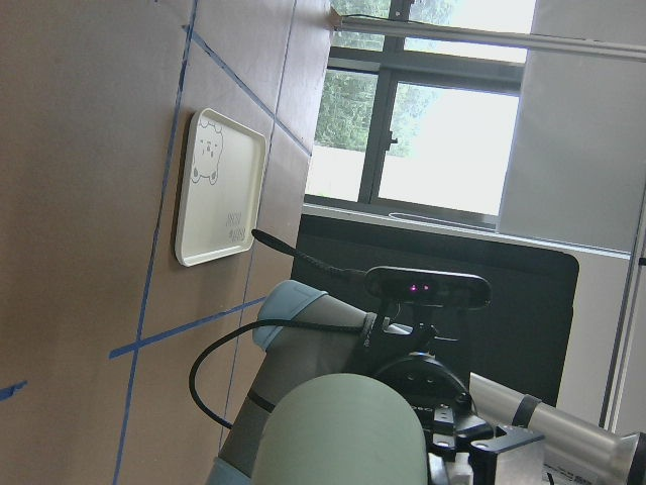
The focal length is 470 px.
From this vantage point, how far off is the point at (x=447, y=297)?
Around 328 mm.
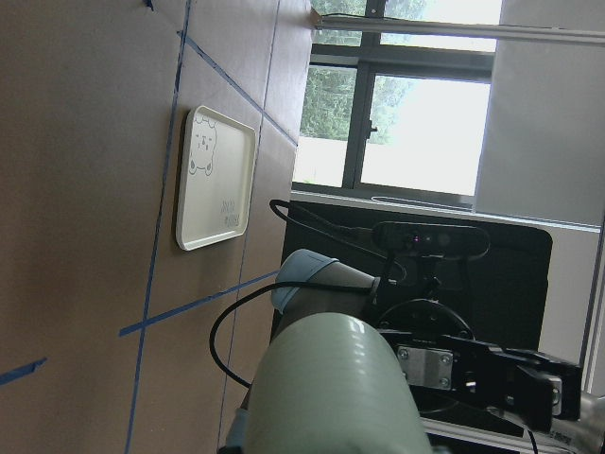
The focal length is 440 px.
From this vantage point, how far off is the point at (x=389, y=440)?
Around 112 mm.
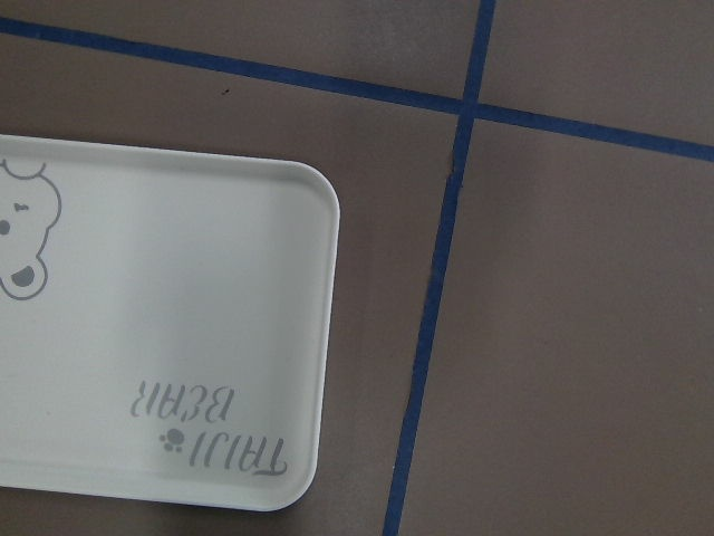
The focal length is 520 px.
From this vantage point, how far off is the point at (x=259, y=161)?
Around 333 mm.
